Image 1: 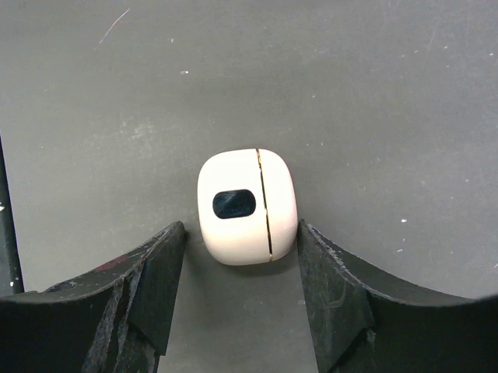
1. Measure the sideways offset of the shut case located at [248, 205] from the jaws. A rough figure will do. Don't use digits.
right by three millimetres
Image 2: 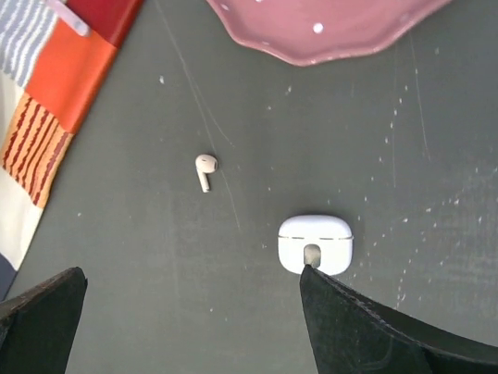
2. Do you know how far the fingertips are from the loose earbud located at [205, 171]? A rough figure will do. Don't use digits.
one hundred seventy millimetres
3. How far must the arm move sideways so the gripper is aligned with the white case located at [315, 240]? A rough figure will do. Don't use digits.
right by eighty-seven millimetres
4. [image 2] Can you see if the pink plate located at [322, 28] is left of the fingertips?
no
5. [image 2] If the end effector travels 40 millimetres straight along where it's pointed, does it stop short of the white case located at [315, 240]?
yes
